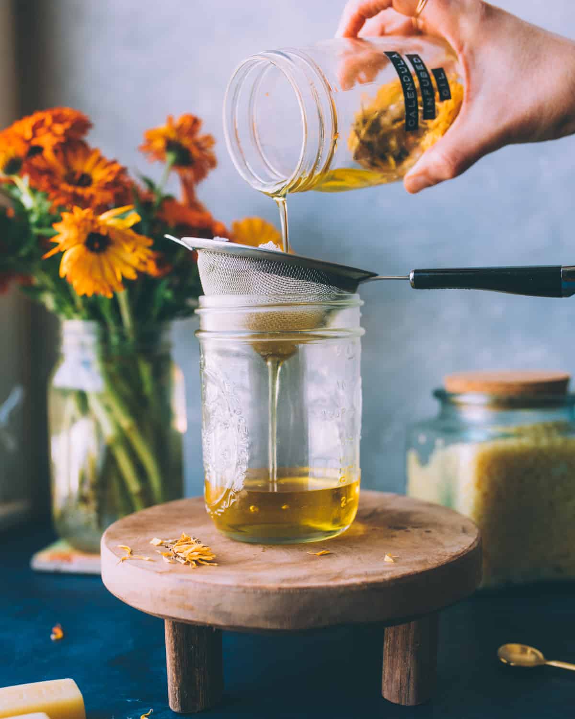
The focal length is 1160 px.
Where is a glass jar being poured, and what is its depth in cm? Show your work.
Location: (340, 114)
Opposite edges: (228, 144), (461, 80)
Span in the image = √((461 − 228)² + (144 − 80)²) = 242 px
Real span ≈ 13.3 cm
Depth = focal length × real span ÷ span in the image = 1160 × 13.3 ÷ 242 = 63.8 cm
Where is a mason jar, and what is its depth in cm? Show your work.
Location: (280, 416)
Opposite edges: (278, 304), (284, 541)
Span in the image = √((284 − 278)² + (541 − 304)²) = 237 px
Real span ≈ 12.7 cm
Depth = focal length × real span ÷ span in the image = 1160 × 12.7 ÷ 237 = 62.2 cm
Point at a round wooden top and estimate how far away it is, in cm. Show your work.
Location: (300, 571)
Opposite edges: (104, 574), (478, 562)
Span in the image = √((478 − 104)² + (574 − 562)²) = 374 px
Real span ≈ 17.8 cm
Depth = focal length × real span ÷ span in the image = 1160 × 17.8 ÷ 374 = 55.2 cm
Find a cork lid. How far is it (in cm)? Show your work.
Location: (509, 382)
Opposite edges: (444, 382), (568, 382)
Span in the image = 568 − 444 = 124 px
Real span ≈ 7.7 cm
Depth = focal length × real span ÷ span in the image = 1160 × 7.7 ÷ 124 = 72.0 cm
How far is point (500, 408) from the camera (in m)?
0.726
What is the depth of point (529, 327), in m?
0.822
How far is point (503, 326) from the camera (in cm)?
82.6
